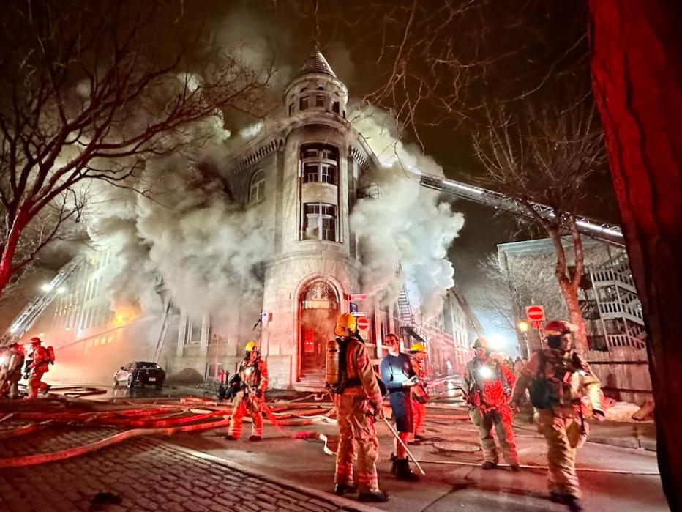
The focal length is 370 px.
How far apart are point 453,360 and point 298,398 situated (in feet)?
92.6

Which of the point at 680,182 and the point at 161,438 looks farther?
the point at 161,438

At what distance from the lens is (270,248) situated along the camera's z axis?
21917 mm

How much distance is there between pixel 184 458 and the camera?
5.43 metres

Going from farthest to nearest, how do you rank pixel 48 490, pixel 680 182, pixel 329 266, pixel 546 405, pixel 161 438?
1. pixel 329 266
2. pixel 161 438
3. pixel 546 405
4. pixel 48 490
5. pixel 680 182

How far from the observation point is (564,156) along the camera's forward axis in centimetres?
1281

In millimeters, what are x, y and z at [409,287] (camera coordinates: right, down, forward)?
(5097, 2454, 29336)

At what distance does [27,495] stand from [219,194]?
76.1ft

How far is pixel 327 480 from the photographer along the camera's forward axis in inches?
189

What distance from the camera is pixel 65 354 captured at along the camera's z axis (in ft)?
124

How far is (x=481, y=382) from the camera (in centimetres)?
617

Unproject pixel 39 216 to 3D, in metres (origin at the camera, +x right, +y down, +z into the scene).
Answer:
(-15.49, -2.02, 17.30)

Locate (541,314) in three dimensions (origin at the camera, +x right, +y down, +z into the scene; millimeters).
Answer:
(6873, 2053, 13734)

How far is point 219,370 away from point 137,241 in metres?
12.9

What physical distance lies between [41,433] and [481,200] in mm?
30441

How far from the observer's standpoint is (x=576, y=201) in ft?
43.5

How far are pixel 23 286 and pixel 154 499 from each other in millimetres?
29918

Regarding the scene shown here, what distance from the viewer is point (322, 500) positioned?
4.01 metres

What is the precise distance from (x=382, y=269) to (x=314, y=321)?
523 centimetres

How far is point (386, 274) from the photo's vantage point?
2251cm

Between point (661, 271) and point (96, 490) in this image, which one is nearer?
point (661, 271)

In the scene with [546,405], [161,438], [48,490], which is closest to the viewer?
[48,490]

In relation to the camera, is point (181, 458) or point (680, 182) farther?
point (181, 458)
